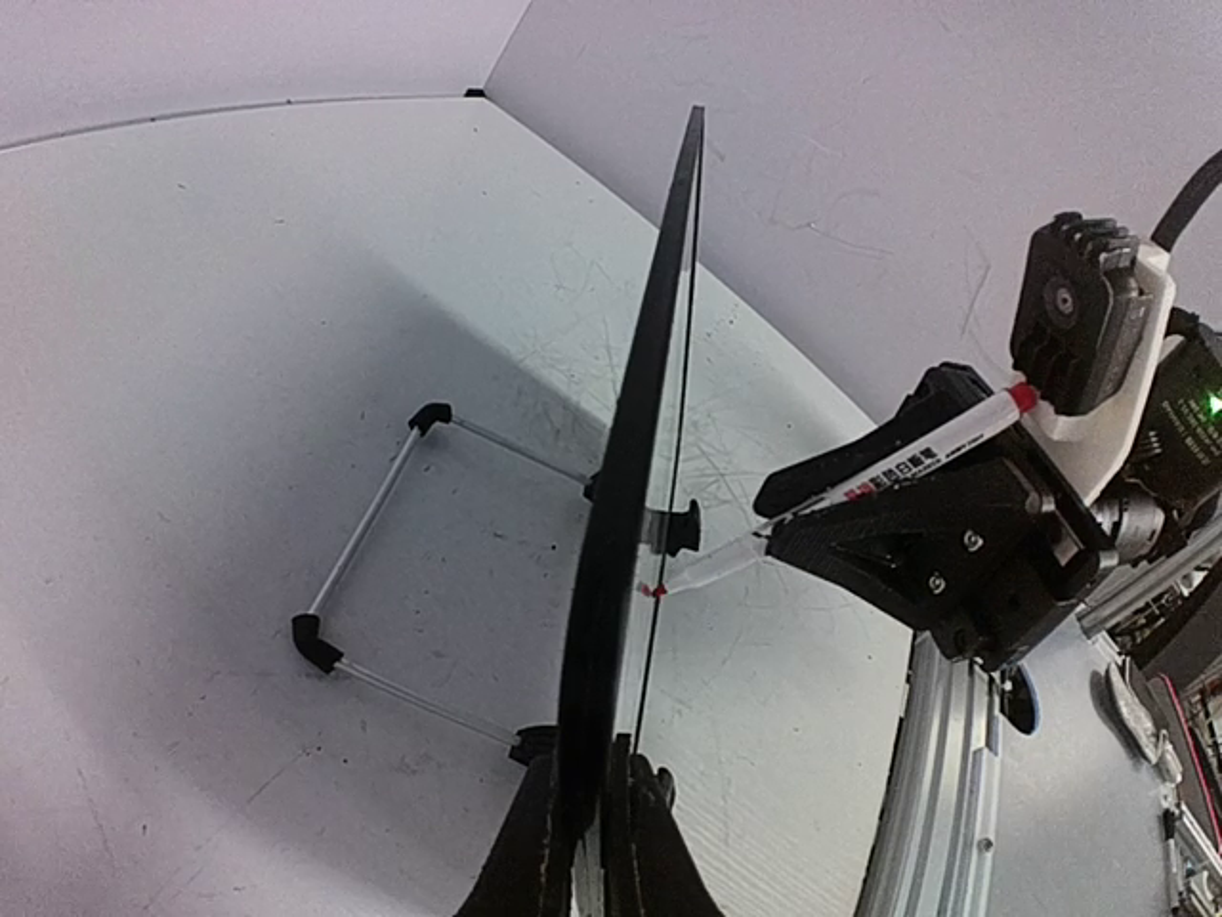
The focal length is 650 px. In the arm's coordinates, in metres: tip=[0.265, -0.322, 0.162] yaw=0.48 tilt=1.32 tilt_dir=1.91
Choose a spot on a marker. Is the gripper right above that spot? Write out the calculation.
Marker: pixel (999, 411)
Spot straight below the gripper: (376, 882)
Error right in the picture ~ 0.101 m
Error up in the picture ~ 0.093 m
Picture right, in the arm's axes = (cos(yaw), sin(yaw)) = (cos(0.48), sin(0.48)) = (0.887, 0.462)
Picture up, in the arm's axes = (-sin(yaw), cos(yaw)) = (-0.462, 0.887)
Move = error right * picture right + error up * picture up = 0.101 * (0.887, 0.462) + 0.093 * (-0.462, 0.887) = (0.047, 0.129) m
Goal = tip + move = (0.265, -0.322) + (0.047, 0.129) = (0.312, -0.193) m
Distance to move = sqrt(0.047**2 + 0.129**2) = 0.137 m
Lined up (within 0.02 m)? 0.137 >= 0.02, so no
